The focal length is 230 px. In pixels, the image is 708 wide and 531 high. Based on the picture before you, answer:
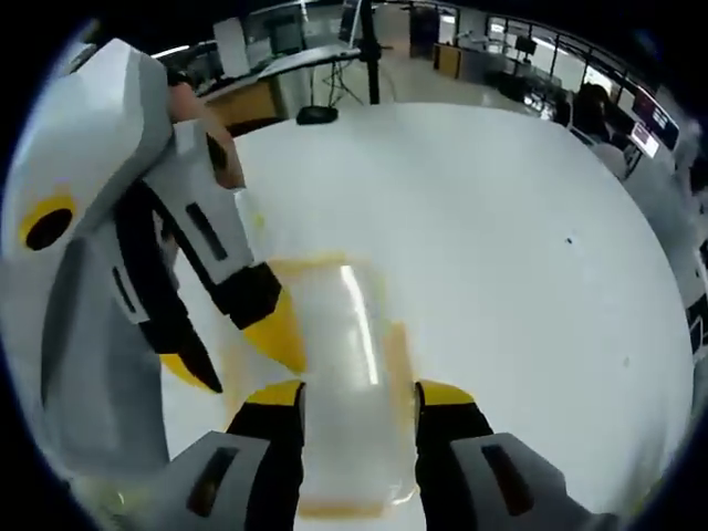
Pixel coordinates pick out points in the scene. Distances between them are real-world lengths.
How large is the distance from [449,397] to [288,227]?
0.26m

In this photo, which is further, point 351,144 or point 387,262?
point 351,144

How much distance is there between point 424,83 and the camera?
2567 millimetres

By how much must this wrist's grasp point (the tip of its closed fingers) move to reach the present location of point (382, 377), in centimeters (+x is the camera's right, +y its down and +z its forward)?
(1.1, 3.8, 6.3)

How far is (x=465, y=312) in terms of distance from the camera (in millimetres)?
213

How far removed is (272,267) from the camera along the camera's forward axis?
25.7 centimetres

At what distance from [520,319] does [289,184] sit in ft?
1.18

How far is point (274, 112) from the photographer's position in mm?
1379

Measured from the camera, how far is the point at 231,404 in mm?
180

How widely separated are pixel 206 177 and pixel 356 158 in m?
0.33

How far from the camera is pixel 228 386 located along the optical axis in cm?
18.9

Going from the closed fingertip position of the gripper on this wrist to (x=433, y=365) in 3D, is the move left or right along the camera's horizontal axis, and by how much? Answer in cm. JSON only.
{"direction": "right", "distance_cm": 5.7}

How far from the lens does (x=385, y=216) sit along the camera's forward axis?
0.930 ft

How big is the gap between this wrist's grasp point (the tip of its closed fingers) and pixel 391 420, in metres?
0.09

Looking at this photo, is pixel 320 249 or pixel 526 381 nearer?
pixel 526 381

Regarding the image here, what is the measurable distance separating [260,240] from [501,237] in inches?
12.14

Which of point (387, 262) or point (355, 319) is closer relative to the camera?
point (355, 319)

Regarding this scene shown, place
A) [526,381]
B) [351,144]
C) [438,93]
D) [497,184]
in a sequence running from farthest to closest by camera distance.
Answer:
[438,93] → [351,144] → [497,184] → [526,381]

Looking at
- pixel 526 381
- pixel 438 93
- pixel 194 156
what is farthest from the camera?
pixel 438 93

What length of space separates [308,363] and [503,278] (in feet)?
0.74

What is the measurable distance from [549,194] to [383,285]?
1.190 ft

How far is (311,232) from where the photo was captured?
0.28 m

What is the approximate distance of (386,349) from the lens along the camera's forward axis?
20.3 centimetres

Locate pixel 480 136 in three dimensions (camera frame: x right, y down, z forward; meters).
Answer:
(0.269, -0.294, 0.397)

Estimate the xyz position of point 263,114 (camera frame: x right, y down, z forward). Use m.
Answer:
(-0.657, -1.104, 1.282)

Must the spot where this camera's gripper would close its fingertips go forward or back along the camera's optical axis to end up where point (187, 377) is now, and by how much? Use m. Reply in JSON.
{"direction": "back", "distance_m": 0.026}

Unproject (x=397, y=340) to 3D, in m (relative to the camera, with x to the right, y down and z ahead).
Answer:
(0.037, 0.063, 0.207)
